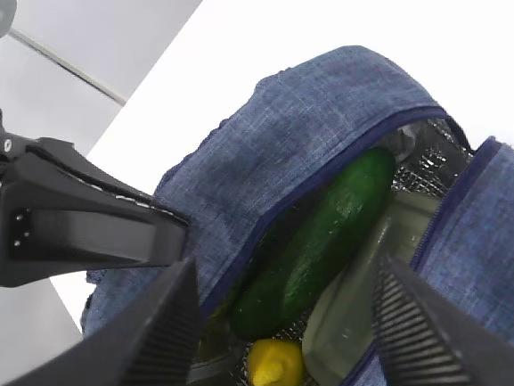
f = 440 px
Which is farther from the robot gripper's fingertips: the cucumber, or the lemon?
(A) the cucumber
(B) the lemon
B
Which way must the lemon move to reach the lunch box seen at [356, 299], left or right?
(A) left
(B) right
B
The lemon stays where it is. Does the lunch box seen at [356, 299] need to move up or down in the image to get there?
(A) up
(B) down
B
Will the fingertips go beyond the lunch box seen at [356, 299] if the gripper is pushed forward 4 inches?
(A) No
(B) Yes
B
